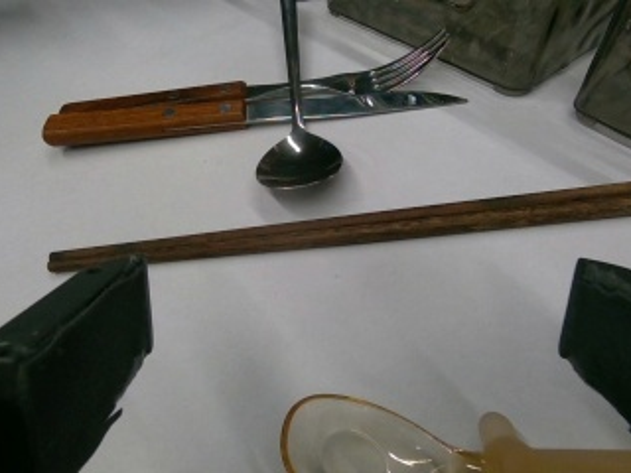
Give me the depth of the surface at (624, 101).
approximately 17.2 cm

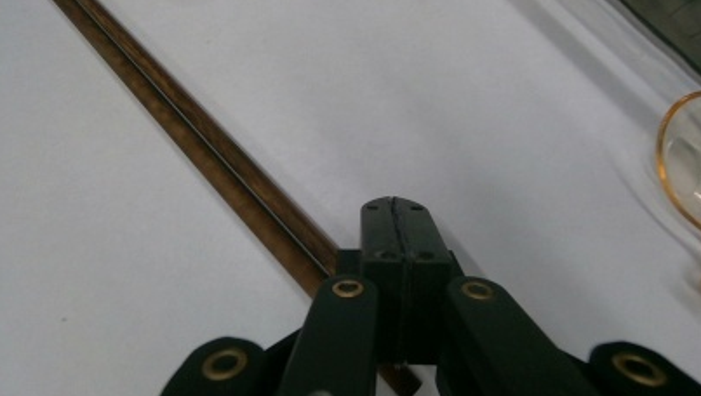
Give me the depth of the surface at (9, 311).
approximately 10.9 cm

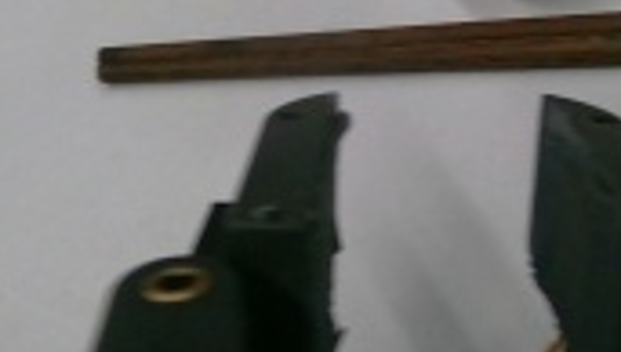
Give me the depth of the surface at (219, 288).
approximately 7.0 cm

